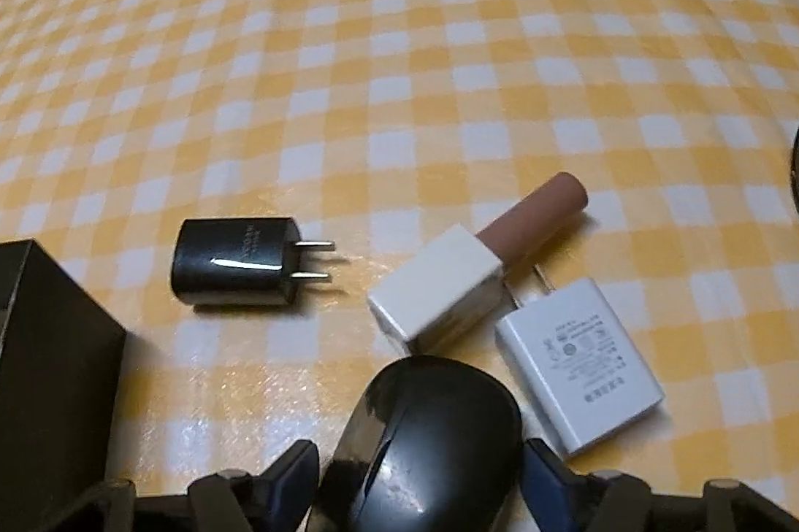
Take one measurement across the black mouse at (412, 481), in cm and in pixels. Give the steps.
Physical size ≈ 4.4 cm
Opposite edges: (338, 444), (495, 523)
Size in the image = √((495 − 338)² + (523 − 444)²) = 176 px
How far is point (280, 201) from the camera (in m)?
0.22
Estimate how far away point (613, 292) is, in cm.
18.5
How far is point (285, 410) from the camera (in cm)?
18.1
